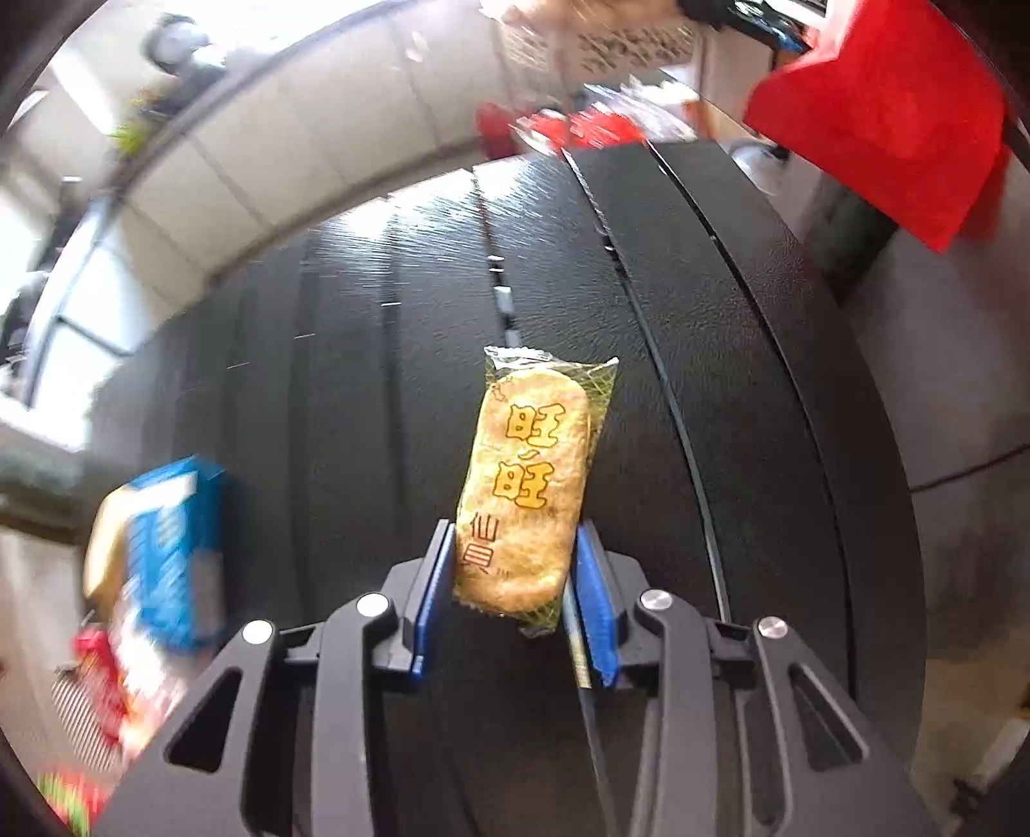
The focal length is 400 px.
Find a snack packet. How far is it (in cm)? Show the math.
Location: (541, 414)
Opposite edges: (507, 615), (551, 355)
Apparent size = √((551 - 507)² + (615 - 355)²) = 264 px
True size ≈ 8.3 cm
Depth = focal length × true size / apparent size = 400 × 8.3 / 264 = 12.6 cm
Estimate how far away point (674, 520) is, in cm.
14.4
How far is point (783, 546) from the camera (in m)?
0.13
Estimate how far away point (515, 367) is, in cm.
12.9
